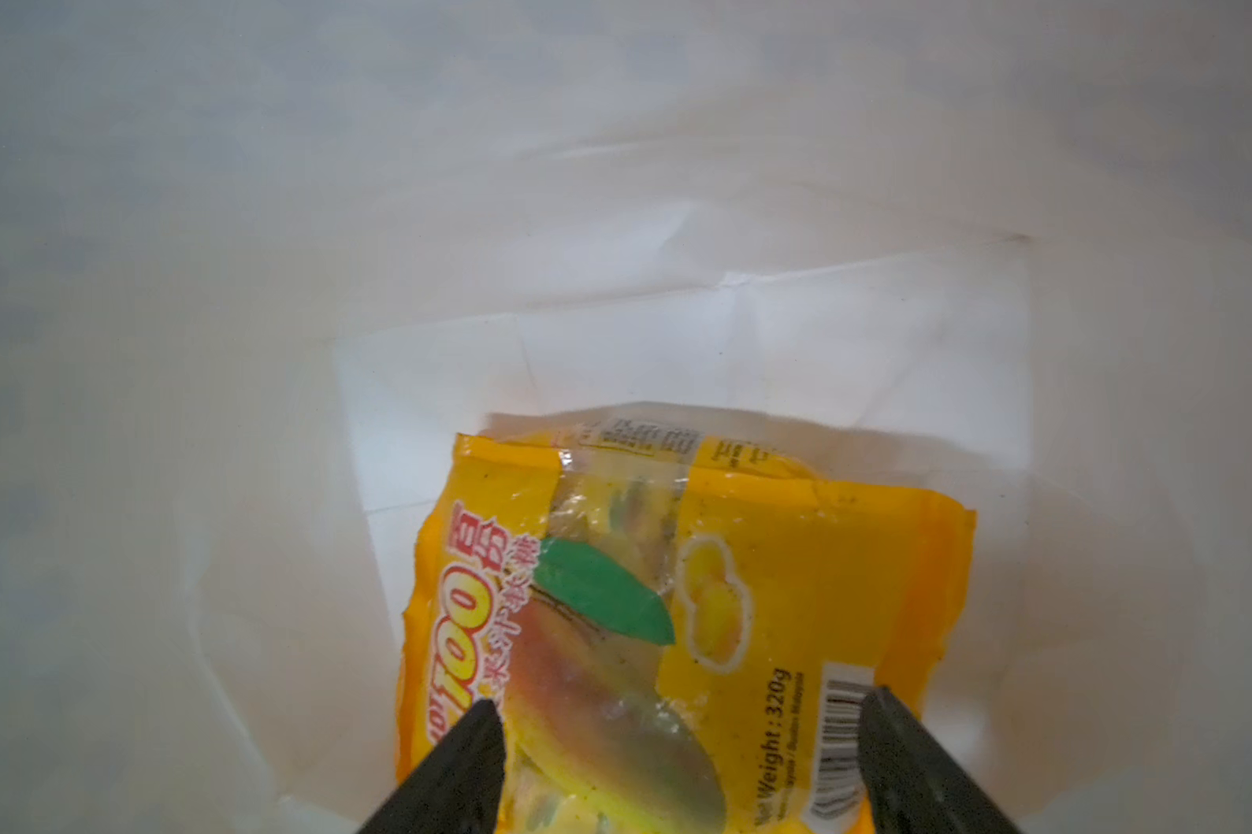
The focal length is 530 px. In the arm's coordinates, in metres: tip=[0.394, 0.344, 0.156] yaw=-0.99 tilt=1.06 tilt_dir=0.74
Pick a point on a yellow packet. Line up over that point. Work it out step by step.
Yellow packet: at (680, 598)
Where the gripper would land: (734, 727)
Offset right in the image ≈ -0.010 m
Offset up in the image ≈ 0.026 m
Image right, in the arm's axes = (cos(yaw), sin(yaw)) = (cos(-0.99), sin(-0.99)) = (0.549, -0.836)
Image up, in the arm's axes = (-sin(yaw), cos(yaw)) = (0.836, 0.549)
Move = offset right × image right + offset up × image up = -0.010 × (0.549, -0.836) + 0.026 × (0.836, 0.549) = (0.016, 0.023) m
New position = tip + move = (0.394, 0.344) + (0.016, 0.023) = (0.410, 0.367) m
Distance to move = √(0.016² + 0.023²) = 0.028 m
Already lined up (within 0.02 m)? 0.028 ≥ 0.02, so no
